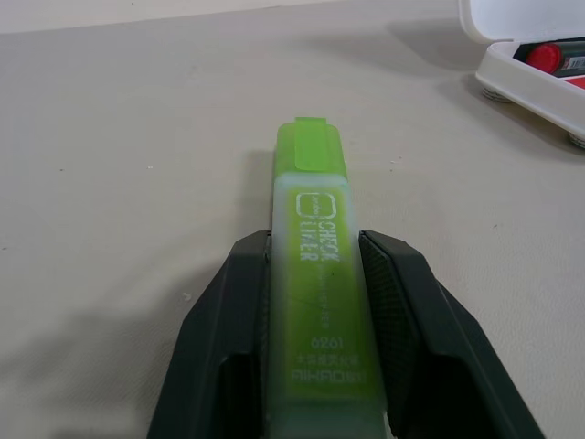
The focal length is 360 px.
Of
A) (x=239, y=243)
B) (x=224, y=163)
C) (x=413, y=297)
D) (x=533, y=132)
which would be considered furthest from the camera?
(x=533, y=132)

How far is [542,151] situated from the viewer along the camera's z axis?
0.176 meters

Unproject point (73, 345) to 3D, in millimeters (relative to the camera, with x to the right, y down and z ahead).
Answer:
(-59, 34, 96)

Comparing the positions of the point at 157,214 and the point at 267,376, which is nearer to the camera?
the point at 267,376

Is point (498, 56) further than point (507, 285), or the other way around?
point (498, 56)

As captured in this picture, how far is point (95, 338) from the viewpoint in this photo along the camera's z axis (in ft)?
0.319

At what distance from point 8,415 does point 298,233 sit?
0.083m

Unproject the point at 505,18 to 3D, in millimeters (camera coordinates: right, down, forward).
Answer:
(121, -115, 199)

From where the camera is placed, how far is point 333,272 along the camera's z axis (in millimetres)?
87

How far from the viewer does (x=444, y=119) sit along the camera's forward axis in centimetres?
19.3

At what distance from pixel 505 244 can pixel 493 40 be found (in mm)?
144

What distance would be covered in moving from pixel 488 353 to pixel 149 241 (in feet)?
0.340

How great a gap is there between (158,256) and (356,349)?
0.073 meters

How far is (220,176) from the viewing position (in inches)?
5.72

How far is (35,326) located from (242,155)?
0.314ft

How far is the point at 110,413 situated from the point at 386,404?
0.065 m

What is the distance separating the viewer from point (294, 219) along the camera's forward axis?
103 mm

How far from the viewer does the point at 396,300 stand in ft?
0.222

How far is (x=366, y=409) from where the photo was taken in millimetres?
67

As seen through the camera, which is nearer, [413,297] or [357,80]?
[413,297]

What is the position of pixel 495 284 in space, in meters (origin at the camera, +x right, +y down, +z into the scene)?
(0.065, 0.020, 0.112)

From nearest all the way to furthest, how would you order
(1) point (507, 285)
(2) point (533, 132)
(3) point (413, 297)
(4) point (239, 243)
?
(3) point (413, 297) → (4) point (239, 243) → (1) point (507, 285) → (2) point (533, 132)

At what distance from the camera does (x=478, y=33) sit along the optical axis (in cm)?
20.4
